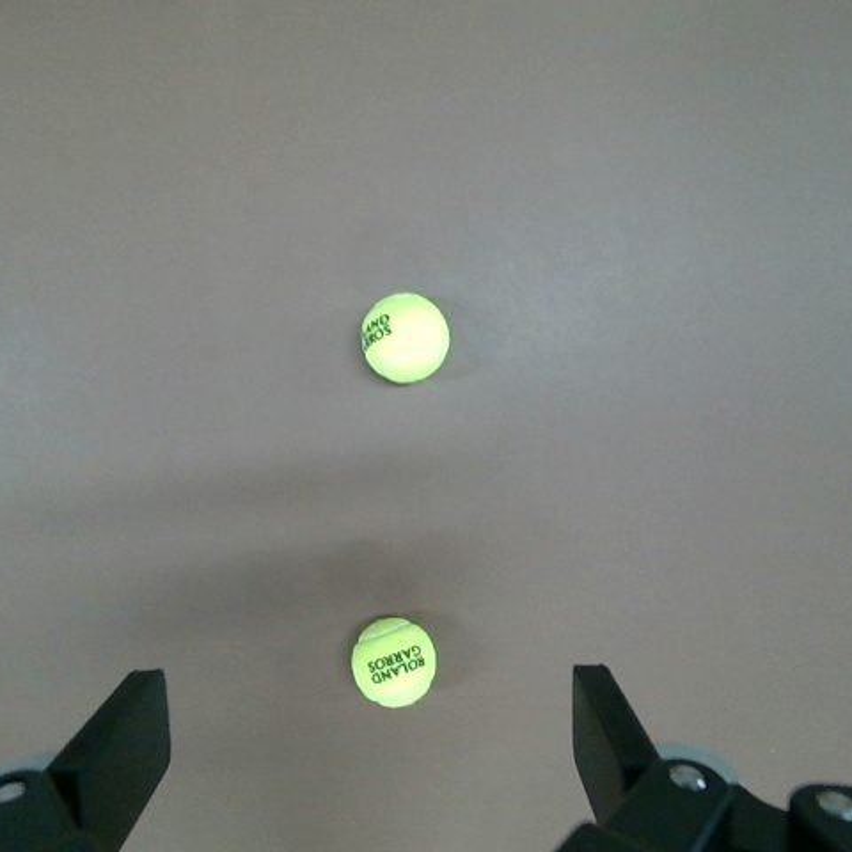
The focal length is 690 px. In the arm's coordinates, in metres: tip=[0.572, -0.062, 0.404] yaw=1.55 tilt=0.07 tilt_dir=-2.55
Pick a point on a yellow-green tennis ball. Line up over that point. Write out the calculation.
Yellow-green tennis ball: pixel (405, 338)
Going straight down, the gripper lands at: (417, 471)
Error right in the image ≈ -0.006 m
Error up in the image ≈ 0.106 m
Image right, in the arm's axes = (cos(yaw), sin(yaw)) = (cos(1.55), sin(1.55)) = (0.021, 1.000)
Image up, in the arm's axes = (-sin(yaw), cos(yaw)) = (-1.000, 0.021)
Move = error right * image right + error up * image up = -0.006 * (0.021, 1.000) + 0.106 * (-1.000, 0.021) = (-0.106, -0.004) m
Target = tip + move = (0.572, -0.062) + (-0.106, -0.004) = (0.466, -0.066) m
Length of the move = sqrt((-0.106)^2 + (-0.004)^2) = 0.106 m
Lined up before the move (within 0.02 m)? 0.106 >= 0.02, so no
